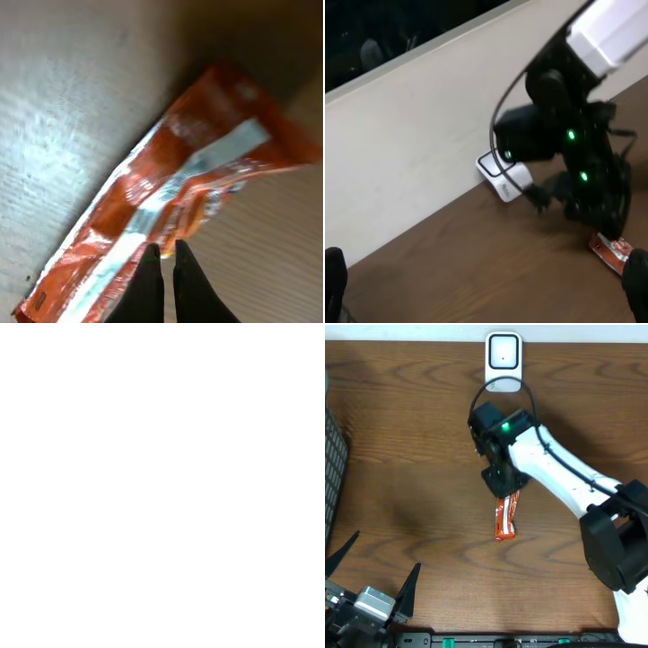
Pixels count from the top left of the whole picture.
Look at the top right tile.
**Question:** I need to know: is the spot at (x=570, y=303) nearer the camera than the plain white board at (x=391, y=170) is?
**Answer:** yes

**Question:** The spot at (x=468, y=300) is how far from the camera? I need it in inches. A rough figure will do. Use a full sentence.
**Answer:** The camera is separated from the spot at (x=468, y=300) by 19 in.

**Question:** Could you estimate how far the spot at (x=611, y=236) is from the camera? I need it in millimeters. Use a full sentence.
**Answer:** The distance between the lens and the spot at (x=611, y=236) is 369 mm.

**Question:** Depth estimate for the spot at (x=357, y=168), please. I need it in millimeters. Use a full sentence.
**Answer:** In this image, the depth of the spot at (x=357, y=168) is roughly 654 mm.

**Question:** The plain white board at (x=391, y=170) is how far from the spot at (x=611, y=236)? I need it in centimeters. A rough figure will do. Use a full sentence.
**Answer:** The Euclidean distance from the spot at (x=611, y=236) to the plain white board at (x=391, y=170) measures 50 cm.

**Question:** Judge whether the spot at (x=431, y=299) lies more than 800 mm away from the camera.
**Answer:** no

